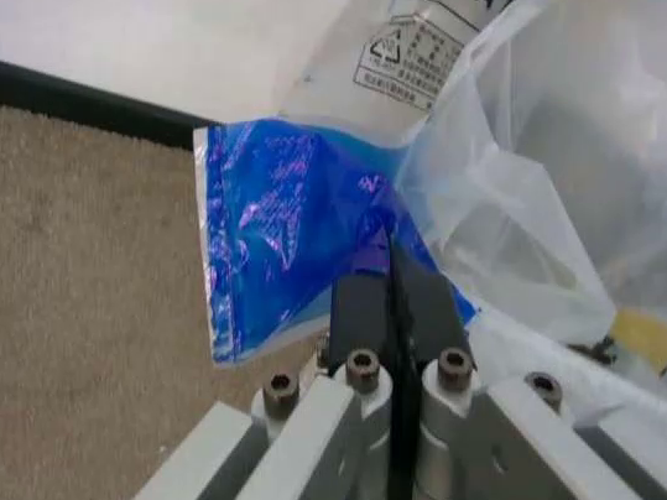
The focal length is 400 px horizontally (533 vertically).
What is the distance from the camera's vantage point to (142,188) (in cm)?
48.8

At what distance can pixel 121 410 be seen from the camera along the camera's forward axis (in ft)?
1.338

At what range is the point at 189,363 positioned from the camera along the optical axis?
44.8 centimetres

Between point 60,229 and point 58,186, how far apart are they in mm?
40

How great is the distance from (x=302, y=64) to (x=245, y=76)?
0.064 meters

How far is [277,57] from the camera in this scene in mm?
437

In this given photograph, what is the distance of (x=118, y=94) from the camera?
18.04 inches

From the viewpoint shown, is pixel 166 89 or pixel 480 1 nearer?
pixel 480 1

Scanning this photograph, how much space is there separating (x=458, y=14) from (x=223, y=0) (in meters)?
0.220

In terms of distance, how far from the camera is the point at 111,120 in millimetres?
479

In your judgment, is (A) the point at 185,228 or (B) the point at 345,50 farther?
(A) the point at 185,228

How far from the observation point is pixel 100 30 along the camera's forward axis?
400mm

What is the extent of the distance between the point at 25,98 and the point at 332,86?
337mm

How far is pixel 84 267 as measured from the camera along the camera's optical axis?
0.436 metres

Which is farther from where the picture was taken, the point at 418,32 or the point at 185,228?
the point at 185,228

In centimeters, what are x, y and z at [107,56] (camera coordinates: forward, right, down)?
(42.2, -23.3, -15.0)

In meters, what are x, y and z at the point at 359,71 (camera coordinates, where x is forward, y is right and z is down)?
(0.404, 0.027, -0.135)

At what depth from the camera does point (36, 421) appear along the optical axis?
378 millimetres

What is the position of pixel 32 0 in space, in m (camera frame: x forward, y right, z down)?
(0.376, -0.274, -0.170)

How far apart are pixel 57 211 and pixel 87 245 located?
0.137ft

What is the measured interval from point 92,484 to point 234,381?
15.0 cm
